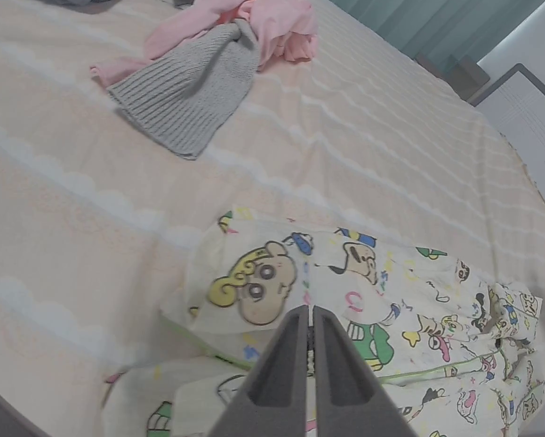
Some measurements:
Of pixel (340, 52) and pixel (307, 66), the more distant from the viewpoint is pixel (340, 52).
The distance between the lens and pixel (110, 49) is 19.3 centimeters.
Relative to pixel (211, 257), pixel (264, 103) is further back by 10.4 centimeters.
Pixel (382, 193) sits 27.8 centimeters from the camera.
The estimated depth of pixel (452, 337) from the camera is 21.0 centimeters.
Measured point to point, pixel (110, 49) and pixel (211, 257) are 23.7 centimeters apart.
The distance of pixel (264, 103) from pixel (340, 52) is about 37.6 centimeters.
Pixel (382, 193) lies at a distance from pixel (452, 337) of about 18.7 centimeters.
